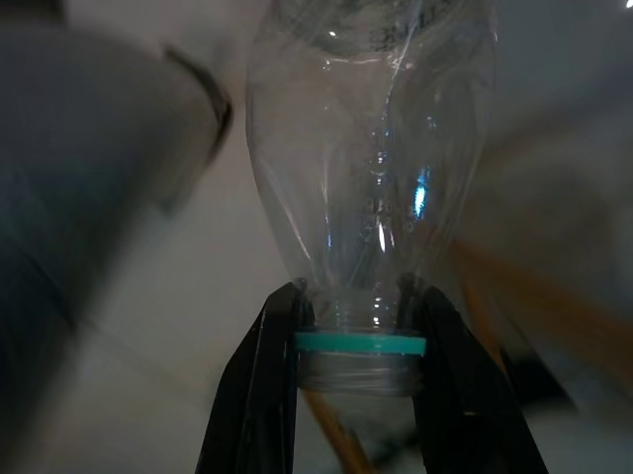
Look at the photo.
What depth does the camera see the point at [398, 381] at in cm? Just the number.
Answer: 8.6
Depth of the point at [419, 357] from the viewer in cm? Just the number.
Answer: 8.8
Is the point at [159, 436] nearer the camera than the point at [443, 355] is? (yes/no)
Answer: no
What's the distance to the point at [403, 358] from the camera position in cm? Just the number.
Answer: 8.6
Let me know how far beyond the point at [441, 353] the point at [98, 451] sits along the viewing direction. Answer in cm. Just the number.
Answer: 75.2
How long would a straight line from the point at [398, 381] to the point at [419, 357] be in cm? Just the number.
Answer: 0.7
